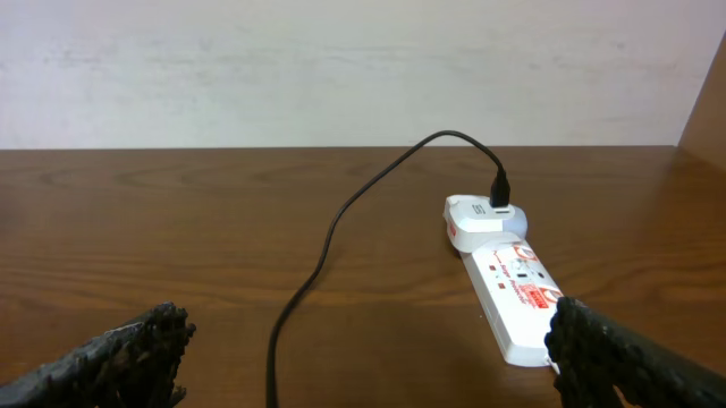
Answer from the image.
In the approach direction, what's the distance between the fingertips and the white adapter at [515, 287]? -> 0.176 meters
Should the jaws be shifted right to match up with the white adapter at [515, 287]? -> Yes
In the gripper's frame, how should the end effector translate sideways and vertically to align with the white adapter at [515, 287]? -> Right 0.128 meters, down 0.119 meters
